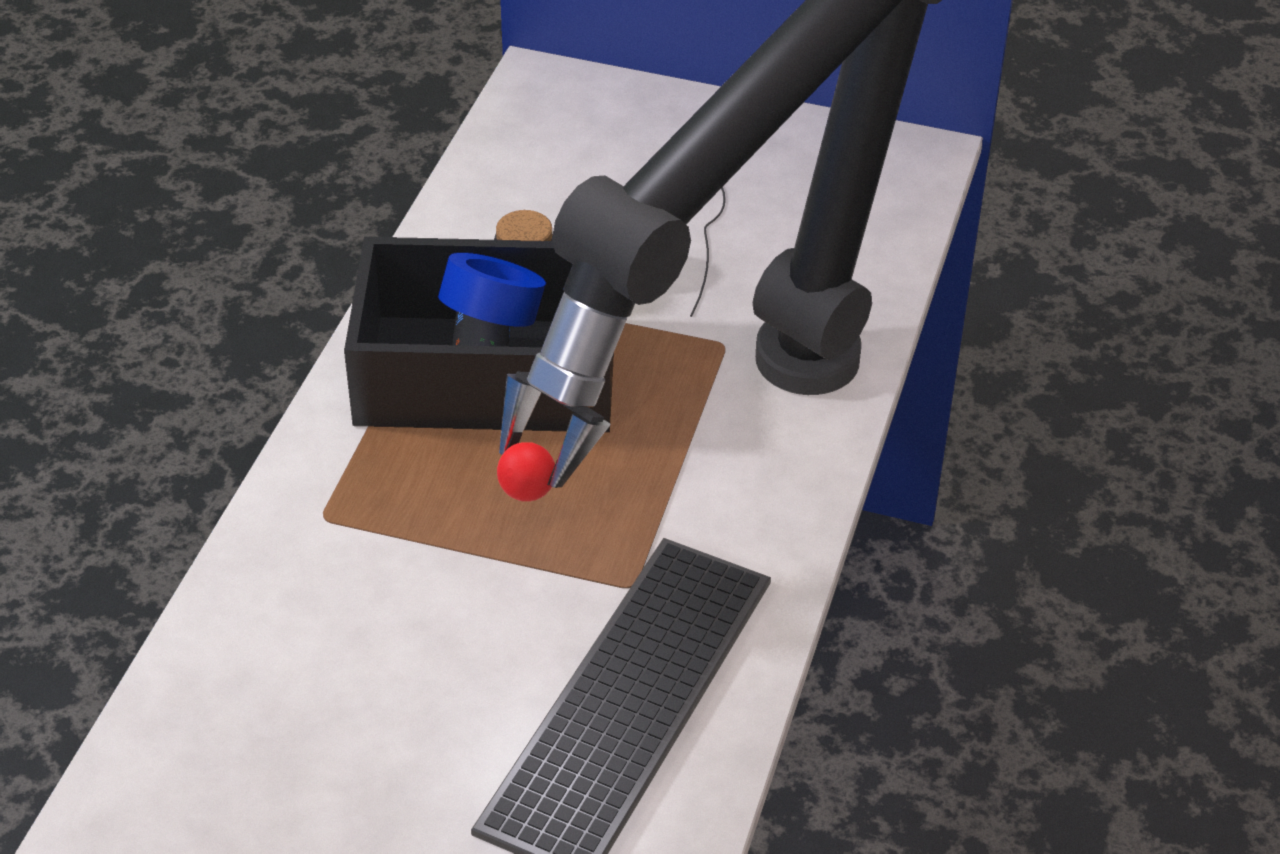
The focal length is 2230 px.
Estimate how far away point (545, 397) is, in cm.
255.2
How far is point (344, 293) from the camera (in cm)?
392.3
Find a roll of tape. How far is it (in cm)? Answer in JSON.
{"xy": [491, 289], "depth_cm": 253.5}
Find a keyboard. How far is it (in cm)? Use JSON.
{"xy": [623, 706], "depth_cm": 228.6}
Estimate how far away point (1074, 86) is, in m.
4.382
